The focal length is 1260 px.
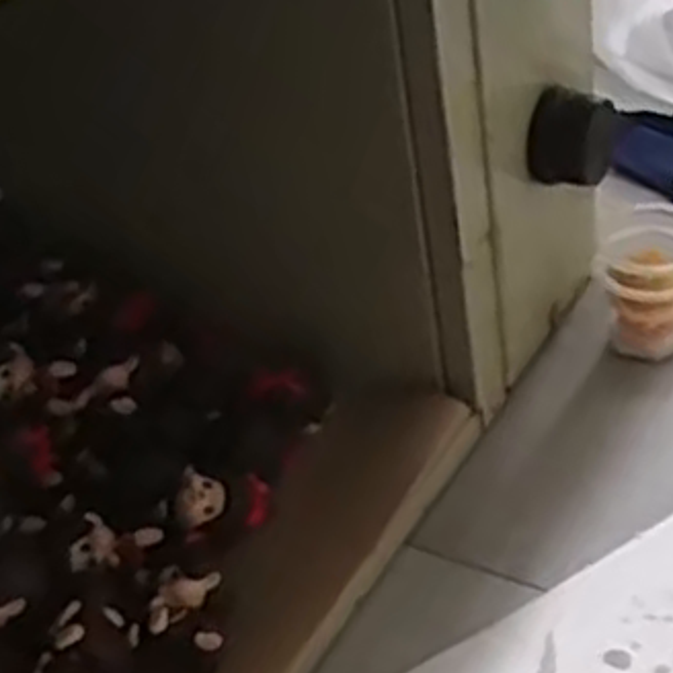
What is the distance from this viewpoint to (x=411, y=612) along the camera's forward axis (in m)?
0.361

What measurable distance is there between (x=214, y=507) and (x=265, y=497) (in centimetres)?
1.8

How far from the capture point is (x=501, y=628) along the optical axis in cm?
35.3

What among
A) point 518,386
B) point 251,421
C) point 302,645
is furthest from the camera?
point 518,386

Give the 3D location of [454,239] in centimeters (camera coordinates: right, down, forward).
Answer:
(3.5, -2.9, 37.6)

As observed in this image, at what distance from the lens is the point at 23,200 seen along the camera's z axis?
0.463 metres

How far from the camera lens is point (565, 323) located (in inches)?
17.94

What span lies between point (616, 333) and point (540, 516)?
8.4 centimetres

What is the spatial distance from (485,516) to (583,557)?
1.44 inches

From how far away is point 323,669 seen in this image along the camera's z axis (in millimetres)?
345

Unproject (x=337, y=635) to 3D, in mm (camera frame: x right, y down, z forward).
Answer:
(0, 85, 355)

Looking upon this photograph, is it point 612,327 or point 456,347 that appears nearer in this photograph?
point 456,347

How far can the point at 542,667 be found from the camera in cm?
33.9

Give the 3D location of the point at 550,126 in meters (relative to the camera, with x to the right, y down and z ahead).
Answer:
(0.069, -0.067, 0.405)

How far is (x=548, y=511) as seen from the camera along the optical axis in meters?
0.394

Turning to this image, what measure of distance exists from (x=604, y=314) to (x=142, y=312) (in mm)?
163

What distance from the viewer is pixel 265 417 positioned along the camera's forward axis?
39.8 centimetres

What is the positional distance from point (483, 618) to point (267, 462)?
84 millimetres

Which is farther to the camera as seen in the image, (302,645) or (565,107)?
(565,107)

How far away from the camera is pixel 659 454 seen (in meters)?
0.406

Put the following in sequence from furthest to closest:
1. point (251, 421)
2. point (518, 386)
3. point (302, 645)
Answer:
point (518, 386) → point (251, 421) → point (302, 645)

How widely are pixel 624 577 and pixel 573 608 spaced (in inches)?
0.74

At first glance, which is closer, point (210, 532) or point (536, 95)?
point (210, 532)
